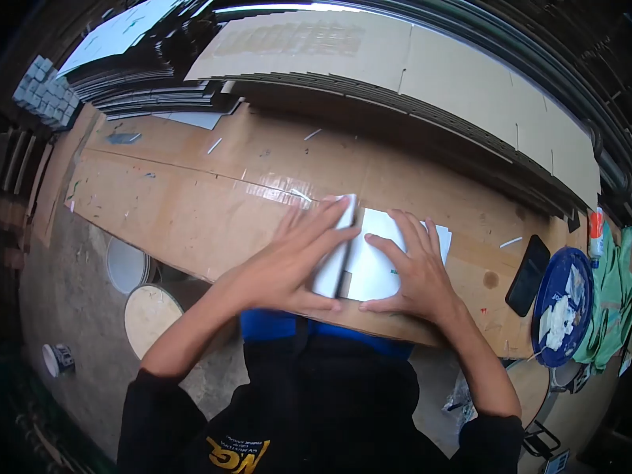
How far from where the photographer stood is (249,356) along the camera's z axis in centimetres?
50.2

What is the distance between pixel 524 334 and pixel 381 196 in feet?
1.433

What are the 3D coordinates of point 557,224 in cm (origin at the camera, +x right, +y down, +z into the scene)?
(58.8, -3.5, 37.1)

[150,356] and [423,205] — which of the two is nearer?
[150,356]

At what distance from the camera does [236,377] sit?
3.726 ft

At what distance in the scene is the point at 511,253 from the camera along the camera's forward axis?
14.29 inches

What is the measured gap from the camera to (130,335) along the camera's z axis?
0.723m

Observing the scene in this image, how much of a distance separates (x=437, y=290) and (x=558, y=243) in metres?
0.417

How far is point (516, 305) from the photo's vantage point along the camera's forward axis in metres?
0.342

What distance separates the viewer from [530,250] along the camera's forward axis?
0.360 meters

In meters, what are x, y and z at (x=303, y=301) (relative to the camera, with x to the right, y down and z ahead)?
(-0.016, 0.079, 0.293)

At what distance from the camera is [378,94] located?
0.211m

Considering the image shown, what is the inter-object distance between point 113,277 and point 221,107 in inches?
40.80

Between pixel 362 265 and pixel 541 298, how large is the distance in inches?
16.45

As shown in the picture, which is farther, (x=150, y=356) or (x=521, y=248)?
(x=521, y=248)

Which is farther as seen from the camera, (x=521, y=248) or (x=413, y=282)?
(x=521, y=248)

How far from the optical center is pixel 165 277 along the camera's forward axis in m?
1.002

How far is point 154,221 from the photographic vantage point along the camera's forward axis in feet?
1.325

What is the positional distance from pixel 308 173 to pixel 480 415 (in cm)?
50.2

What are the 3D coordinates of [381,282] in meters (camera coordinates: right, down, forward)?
(0.100, 0.069, 0.357)

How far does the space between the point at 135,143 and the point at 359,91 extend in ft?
1.754
